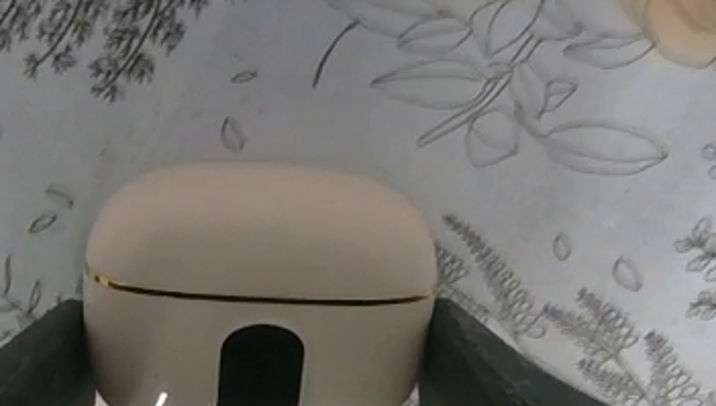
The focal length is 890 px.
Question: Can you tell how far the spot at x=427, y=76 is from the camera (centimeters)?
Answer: Approx. 14.1 cm.

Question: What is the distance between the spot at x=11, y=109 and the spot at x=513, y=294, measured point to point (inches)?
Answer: Approx. 3.5 in.

